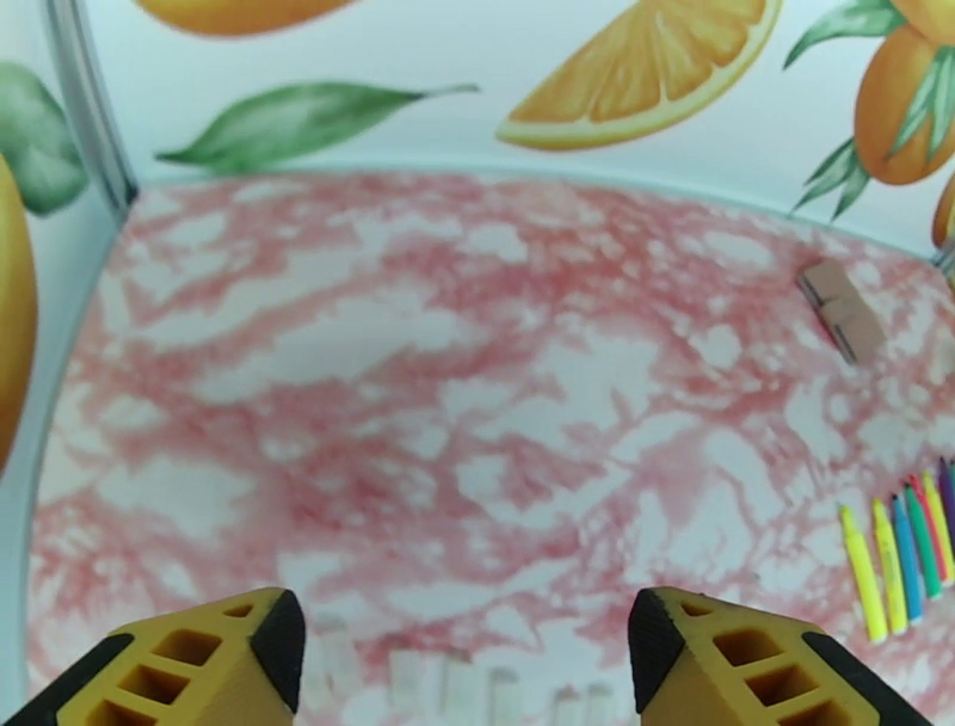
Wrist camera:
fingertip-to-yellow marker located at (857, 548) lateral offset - 29.1 centimetres to the right
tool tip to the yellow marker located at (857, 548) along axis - 11.8 centimetres
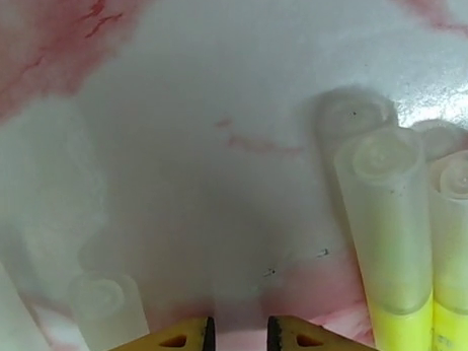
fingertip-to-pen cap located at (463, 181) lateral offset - 3.9 centimetres to the right
